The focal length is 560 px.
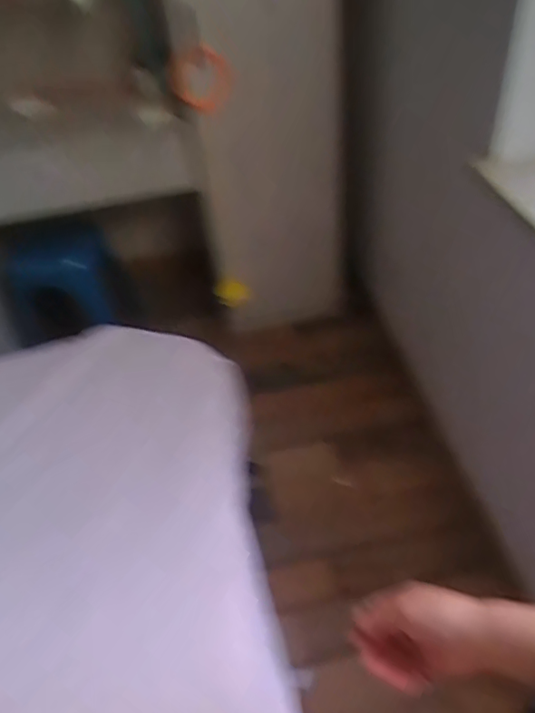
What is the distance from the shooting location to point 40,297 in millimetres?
1939

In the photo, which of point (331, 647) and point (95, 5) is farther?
point (95, 5)

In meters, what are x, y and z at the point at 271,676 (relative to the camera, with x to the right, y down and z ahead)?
(0.005, 0.417, 0.732)

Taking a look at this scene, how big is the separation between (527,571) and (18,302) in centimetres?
173.5

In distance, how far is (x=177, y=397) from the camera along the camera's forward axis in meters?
1.170

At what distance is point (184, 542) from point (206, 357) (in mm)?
475

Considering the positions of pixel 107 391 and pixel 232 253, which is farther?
pixel 232 253

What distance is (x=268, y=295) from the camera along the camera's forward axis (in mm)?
2082

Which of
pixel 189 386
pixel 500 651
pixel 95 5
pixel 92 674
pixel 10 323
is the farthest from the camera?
pixel 10 323

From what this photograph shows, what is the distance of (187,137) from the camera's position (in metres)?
1.725

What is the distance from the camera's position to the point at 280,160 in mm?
1685

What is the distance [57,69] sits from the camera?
6.048ft

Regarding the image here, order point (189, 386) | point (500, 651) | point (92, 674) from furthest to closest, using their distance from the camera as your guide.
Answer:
point (189, 386), point (92, 674), point (500, 651)

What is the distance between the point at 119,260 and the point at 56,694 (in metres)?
1.488

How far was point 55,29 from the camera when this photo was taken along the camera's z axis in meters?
1.699

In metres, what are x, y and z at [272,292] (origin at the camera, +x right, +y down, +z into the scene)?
(0.018, -0.235, 2.070)

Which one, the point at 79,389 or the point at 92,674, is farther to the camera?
the point at 79,389

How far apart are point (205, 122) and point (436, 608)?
4.893ft

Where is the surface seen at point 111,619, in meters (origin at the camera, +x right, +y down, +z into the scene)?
(-0.212, 0.356, 0.763)

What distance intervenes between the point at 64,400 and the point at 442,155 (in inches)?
36.63

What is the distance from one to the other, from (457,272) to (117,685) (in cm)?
121.4

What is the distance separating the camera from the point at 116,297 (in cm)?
207.2

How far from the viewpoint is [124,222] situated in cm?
183.7
